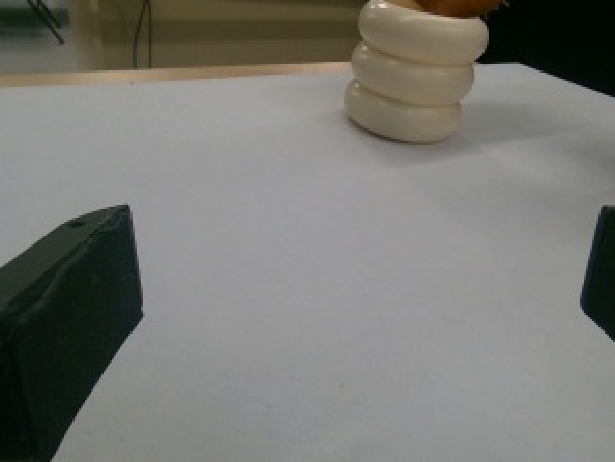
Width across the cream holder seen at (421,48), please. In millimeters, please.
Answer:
Just about 96 mm.
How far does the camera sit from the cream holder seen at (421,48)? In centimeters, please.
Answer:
33 cm or so.
